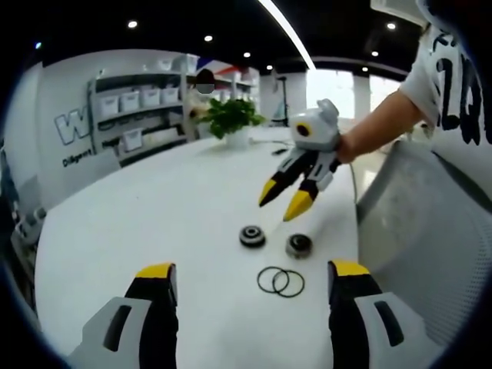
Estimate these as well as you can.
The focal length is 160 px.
The estimated width of one of the wheels is 4.1 cm.
